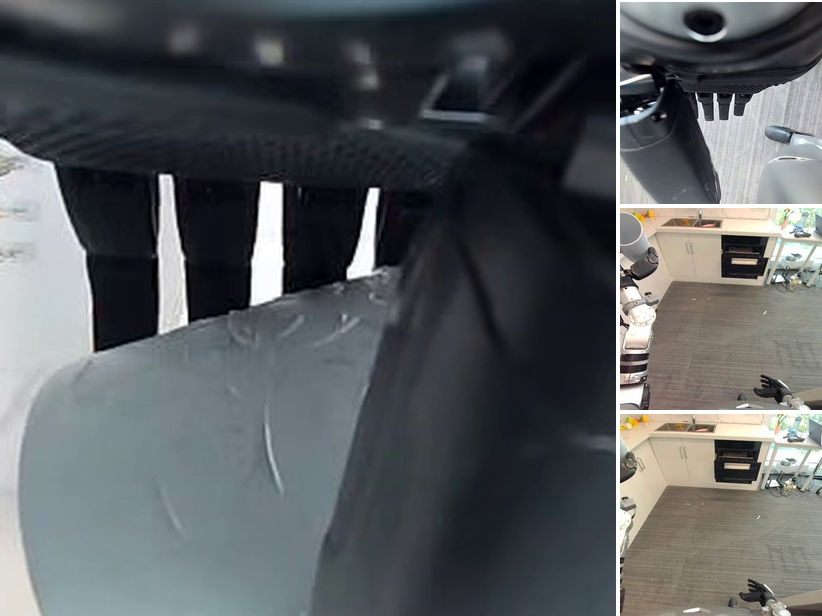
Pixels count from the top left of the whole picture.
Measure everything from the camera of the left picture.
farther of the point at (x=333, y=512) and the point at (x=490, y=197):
the point at (x=333, y=512)
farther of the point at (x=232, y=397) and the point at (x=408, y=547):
the point at (x=232, y=397)
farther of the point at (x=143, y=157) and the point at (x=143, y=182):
the point at (x=143, y=182)
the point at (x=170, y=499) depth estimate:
0.09m
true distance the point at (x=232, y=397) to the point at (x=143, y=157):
0.03m
